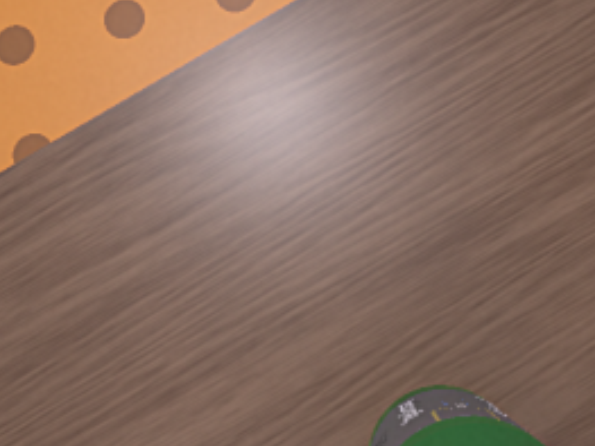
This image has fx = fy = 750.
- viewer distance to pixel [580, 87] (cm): 31.8
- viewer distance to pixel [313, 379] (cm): 31.4
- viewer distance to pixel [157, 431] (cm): 31.7
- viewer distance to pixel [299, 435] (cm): 31.2
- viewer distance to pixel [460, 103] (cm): 32.2
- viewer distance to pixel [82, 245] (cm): 32.9
